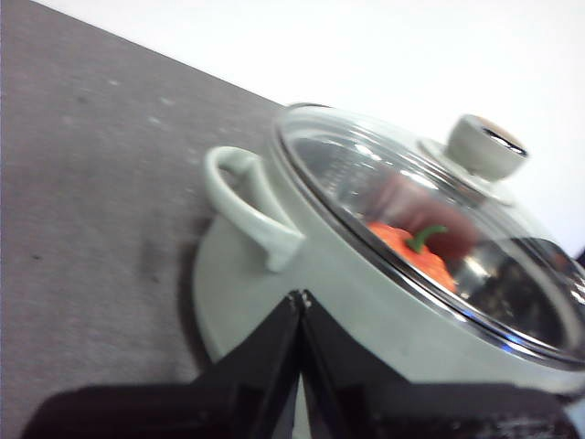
width of the round knob in scene - 4.1 cm
farthest of the lid and the round knob - The lid
true distance the lid near (433, 219) to the round knob near (482, 146) - 9.1 cm
